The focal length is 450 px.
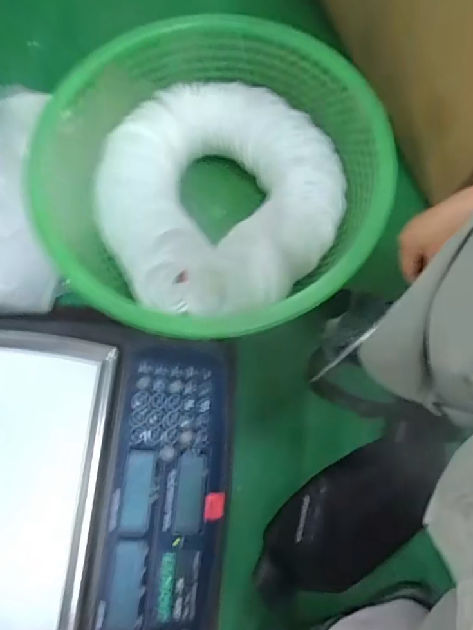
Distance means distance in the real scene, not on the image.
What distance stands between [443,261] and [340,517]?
12.34 inches

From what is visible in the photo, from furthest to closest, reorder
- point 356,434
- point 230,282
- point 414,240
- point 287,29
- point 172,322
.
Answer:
point 356,434 → point 287,29 → point 230,282 → point 172,322 → point 414,240

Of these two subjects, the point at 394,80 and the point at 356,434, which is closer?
the point at 394,80

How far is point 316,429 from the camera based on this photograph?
0.653 metres

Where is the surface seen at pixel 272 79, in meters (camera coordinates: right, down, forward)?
(0.052, -0.339, 0.649)

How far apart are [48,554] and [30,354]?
19.7 centimetres

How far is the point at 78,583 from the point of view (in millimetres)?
438

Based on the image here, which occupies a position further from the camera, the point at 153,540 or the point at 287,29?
the point at 287,29

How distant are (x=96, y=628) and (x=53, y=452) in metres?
0.168

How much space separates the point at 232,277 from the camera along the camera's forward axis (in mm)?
531

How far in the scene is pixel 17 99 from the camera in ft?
2.068

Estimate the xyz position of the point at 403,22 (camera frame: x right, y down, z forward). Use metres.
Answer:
(0.158, -0.278, 0.425)

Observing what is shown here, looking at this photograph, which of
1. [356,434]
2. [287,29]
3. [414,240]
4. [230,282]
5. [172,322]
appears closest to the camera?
[414,240]

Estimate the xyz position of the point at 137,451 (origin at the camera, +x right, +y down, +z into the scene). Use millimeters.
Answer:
(-104, 143, 480)

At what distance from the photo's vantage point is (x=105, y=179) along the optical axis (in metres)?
0.585

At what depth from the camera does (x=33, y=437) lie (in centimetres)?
47.5

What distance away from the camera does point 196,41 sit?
60.3 cm

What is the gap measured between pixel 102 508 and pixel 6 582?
4.18 inches

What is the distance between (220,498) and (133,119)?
479 mm

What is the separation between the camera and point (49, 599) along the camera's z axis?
42.9 cm

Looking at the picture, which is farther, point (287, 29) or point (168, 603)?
point (287, 29)

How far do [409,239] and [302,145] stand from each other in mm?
237

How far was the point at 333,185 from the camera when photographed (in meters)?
0.616
